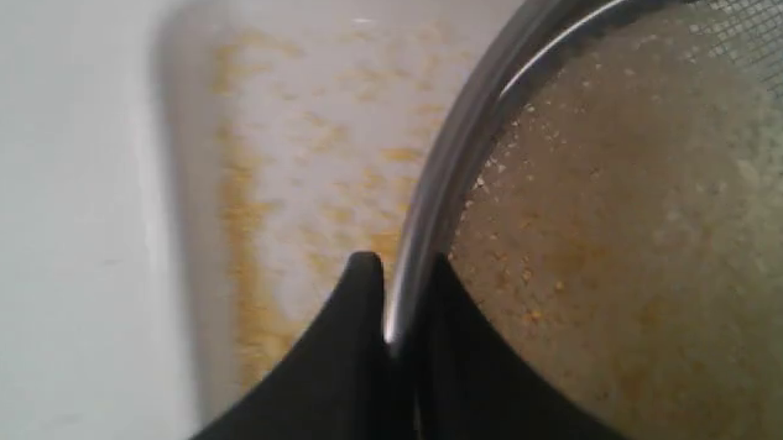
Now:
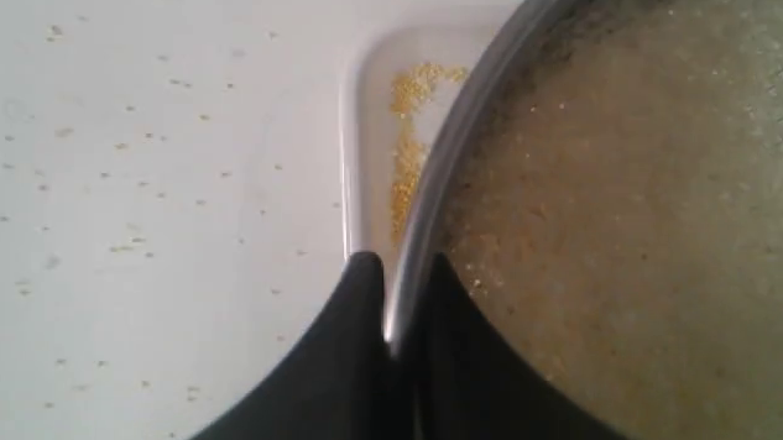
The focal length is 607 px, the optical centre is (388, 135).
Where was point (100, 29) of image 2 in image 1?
out of view
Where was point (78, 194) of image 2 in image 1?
out of view
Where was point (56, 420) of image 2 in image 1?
out of view
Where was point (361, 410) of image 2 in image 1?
on the gripper
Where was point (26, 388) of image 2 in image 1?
out of view
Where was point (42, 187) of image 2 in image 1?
out of view
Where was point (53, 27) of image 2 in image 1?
out of view
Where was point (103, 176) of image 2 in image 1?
out of view
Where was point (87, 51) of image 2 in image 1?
out of view
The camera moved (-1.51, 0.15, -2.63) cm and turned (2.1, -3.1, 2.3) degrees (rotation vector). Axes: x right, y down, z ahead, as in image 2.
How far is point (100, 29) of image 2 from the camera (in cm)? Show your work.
Same point in image 1: out of view, so can't triangulate
Depth by eye ~ 21.1 cm
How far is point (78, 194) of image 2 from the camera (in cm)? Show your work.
Same point in image 1: out of view, so can't triangulate
Depth by eye ~ 20.2 cm
